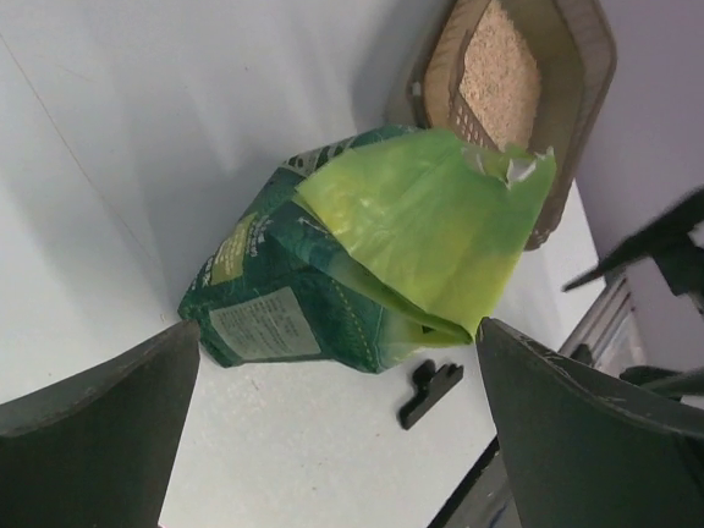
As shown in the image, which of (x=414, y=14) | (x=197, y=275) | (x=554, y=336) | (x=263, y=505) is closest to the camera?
(x=197, y=275)

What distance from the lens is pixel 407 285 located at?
0.693 feet

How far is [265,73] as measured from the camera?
1.299 ft

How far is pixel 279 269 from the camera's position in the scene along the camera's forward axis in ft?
0.92

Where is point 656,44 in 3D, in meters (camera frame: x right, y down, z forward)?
(0.432, -0.311, 0.679)

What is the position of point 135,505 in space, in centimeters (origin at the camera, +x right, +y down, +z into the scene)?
(-4.8, 5.3, 10.3)

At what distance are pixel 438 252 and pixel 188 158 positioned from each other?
21.1 centimetres

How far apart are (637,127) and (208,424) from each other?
75.0 cm

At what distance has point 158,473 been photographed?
11.7cm

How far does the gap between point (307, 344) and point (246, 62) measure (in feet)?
0.78

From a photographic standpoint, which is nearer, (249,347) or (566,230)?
(249,347)

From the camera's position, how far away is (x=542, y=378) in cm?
10.2

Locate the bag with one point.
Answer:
(368, 260)

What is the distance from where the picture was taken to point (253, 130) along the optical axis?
15.15 inches

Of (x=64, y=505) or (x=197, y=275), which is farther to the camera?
(x=197, y=275)

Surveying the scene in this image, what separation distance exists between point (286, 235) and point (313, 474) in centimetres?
23.4

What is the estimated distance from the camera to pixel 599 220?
84.2 cm

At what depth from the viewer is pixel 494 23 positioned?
24.49 inches

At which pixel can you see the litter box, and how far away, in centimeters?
[587,53], 62.2 centimeters
